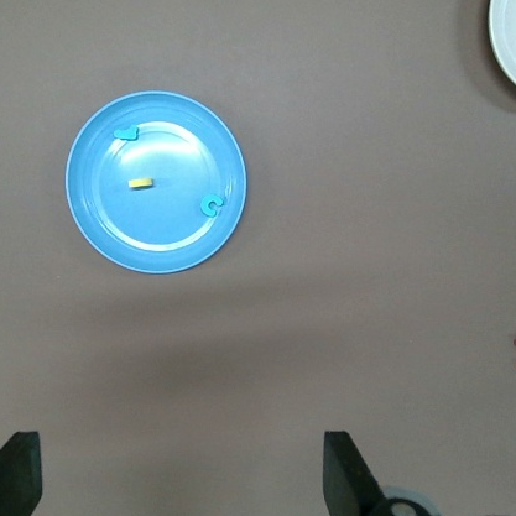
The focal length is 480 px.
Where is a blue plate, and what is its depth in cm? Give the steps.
Location: (156, 171)
Edges: (155, 92), (155, 272)
Apparent size = 272 - 92 = 180 px
True size ≈ 19.7 cm
Distance = focal length · true size / apparent size = 480 · 19.7 / 180 = 52.5 cm
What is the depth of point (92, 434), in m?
0.591
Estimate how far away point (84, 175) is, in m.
0.529
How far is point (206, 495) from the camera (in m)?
0.609
